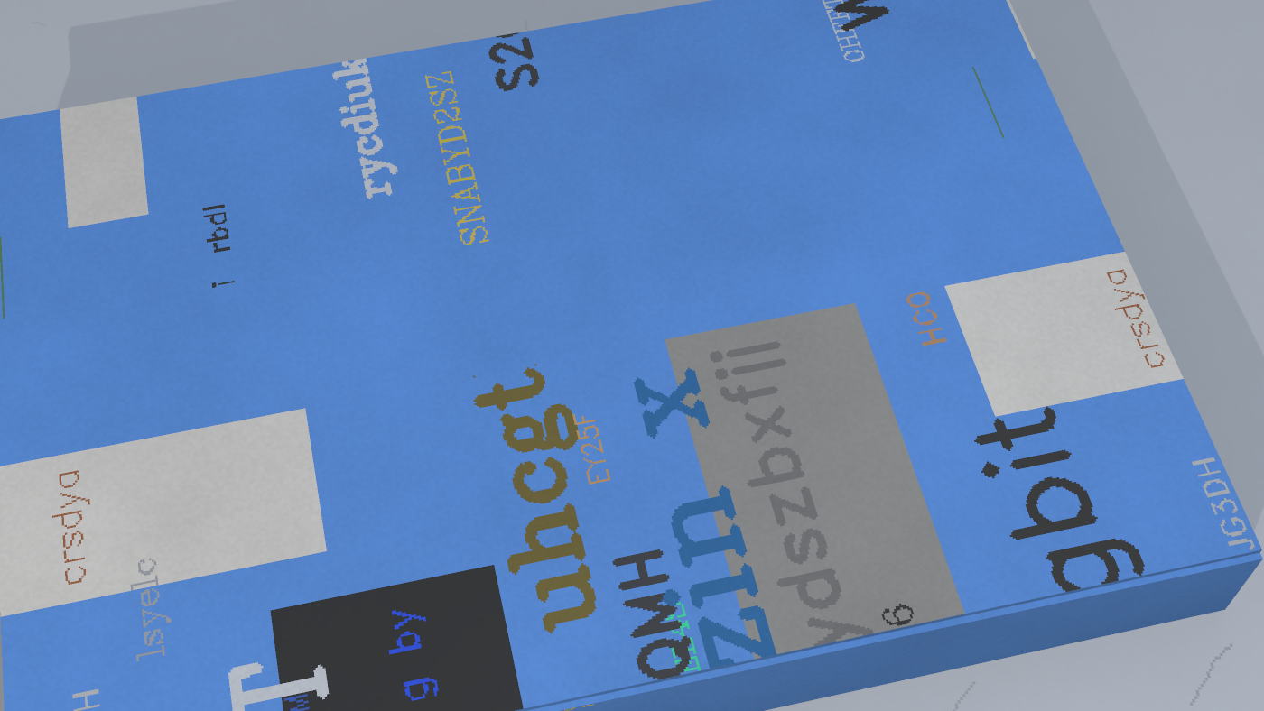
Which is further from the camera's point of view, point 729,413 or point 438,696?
point 729,413

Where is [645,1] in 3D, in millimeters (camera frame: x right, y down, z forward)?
(3, -68, 333)

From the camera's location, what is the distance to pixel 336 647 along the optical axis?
0.795 ft

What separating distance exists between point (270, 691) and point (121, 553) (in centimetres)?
3.2

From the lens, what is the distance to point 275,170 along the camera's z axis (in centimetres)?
28.6

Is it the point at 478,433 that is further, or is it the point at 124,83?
the point at 124,83

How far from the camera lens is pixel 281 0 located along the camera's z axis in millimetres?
332

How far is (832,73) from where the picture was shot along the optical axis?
298mm

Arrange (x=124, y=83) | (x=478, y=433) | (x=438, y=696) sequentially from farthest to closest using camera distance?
(x=124, y=83) > (x=478, y=433) > (x=438, y=696)

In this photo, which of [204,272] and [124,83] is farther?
[124,83]

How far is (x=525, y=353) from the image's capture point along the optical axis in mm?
268

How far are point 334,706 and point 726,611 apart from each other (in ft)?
0.184

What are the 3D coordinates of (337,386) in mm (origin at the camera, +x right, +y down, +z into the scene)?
(-45, 5, 264)

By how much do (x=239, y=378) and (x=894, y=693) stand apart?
11.0cm

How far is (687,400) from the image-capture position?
26.3 cm

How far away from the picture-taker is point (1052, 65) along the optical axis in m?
0.325

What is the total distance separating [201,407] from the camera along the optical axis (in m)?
0.262

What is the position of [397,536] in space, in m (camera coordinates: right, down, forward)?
(-0.034, 0.026, 0.251)

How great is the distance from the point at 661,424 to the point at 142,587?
0.259 feet

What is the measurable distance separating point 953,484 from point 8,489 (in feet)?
0.458

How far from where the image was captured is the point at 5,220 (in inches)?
11.04

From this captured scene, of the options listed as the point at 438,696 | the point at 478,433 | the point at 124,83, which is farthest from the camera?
the point at 124,83

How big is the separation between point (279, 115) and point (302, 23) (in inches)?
1.71
